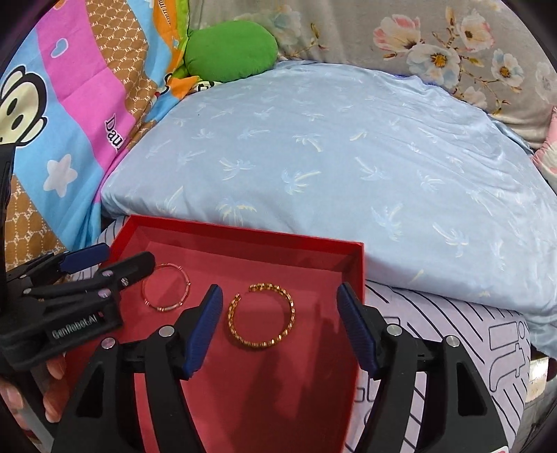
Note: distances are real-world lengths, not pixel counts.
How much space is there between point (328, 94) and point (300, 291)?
449mm

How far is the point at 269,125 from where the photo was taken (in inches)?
12.47

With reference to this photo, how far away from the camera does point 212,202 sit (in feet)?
0.708

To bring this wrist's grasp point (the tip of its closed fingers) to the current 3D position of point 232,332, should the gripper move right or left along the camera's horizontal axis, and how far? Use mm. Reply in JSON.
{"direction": "left", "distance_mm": 41}

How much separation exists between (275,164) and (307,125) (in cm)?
12.0

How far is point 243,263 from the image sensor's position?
0.210 m

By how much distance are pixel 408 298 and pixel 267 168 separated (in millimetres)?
207

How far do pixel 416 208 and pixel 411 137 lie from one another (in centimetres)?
18.7

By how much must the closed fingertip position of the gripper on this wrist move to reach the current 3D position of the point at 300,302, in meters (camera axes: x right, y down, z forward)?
(0.018, 0.023, 0.055)

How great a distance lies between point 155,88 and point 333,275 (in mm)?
525

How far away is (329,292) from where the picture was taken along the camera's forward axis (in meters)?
0.187

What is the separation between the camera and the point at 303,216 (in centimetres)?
20.1

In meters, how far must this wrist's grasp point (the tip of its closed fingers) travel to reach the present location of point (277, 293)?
0.063

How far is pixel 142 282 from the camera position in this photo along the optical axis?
7.97 inches

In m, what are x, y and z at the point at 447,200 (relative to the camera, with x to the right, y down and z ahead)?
(0.207, -0.042, 0.205)

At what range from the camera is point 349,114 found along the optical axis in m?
0.343

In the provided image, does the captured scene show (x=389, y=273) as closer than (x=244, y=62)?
Yes

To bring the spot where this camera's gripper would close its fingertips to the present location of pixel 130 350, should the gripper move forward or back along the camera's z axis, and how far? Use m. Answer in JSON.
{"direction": "back", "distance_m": 0.066}

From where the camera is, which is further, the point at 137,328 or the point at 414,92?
the point at 414,92

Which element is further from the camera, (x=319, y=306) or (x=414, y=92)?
(x=414, y=92)

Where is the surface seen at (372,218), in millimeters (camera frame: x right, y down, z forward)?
(90, -15, 195)

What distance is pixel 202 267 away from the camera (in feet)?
0.689

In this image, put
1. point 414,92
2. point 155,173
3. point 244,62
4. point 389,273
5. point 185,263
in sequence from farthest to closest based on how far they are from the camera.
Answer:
point 244,62
point 414,92
point 155,173
point 185,263
point 389,273

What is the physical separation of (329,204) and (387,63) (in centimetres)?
78.4

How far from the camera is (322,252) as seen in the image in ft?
0.588

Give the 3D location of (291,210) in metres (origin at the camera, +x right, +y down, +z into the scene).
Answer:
(0.011, -0.023, 0.207)

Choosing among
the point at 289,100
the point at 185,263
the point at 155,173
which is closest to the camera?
the point at 185,263
